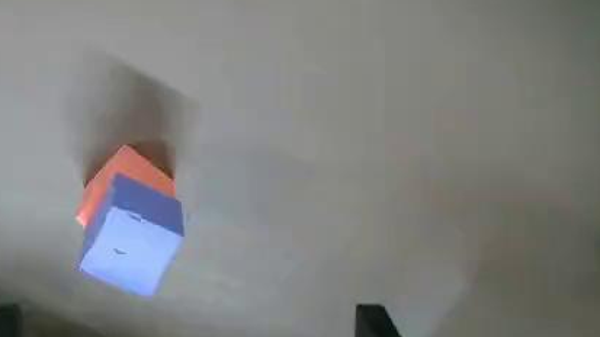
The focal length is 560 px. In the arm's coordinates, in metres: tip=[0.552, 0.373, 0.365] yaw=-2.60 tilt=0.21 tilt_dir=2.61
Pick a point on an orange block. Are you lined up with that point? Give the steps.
Orange block: pixel (122, 175)
Spot straight below the gripper: (173, 52)
Gap right in the image ≈ -0.045 m
Gap up in the image ≈ -0.087 m
Image right, in the arm's axes = (cos(yaw), sin(yaw)) = (cos(-2.60), sin(-2.60)) = (-0.857, -0.516)
Image up, in the arm's axes = (-sin(yaw), cos(yaw)) = (0.516, -0.857)
Move = gap right × image right + gap up × image up = -0.045 × (-0.857, -0.516) + (-0.087) × (0.516, -0.857) = (-0.006, 0.098) m
Target = tip + move = (0.552, 0.373) + (-0.006, 0.098) = (0.546, 0.471) m
Length of the move = √((-0.006)² + 0.098²) = 0.098 m
Lined up (within 0.02 m)? 0.098 ≥ 0.02, so no
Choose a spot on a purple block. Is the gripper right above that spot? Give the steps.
Purple block: pixel (131, 233)
Spot straight below the gripper: (173, 52)
Gap right in the image ≈ -0.037 m
Gap up in the image ≈ -0.107 m
Image right, in the arm's axes = (cos(yaw), sin(yaw)) = (cos(-2.60), sin(-2.60)) = (-0.857, -0.516)
Image up, in the arm's axes = (-sin(yaw), cos(yaw)) = (0.516, -0.857)
Move = gap right × image right + gap up × image up = -0.037 × (-0.857, -0.516) + (-0.107) × (0.516, -0.857) = (-0.024, 0.111) m
Target = tip + move = (0.552, 0.373) + (-0.024, 0.111) = (0.528, 0.484) m
Length of the move = √((-0.024)² + 0.111²) = 0.114 m
Lined up (within 0.02 m)? 0.114 ≥ 0.02, so no
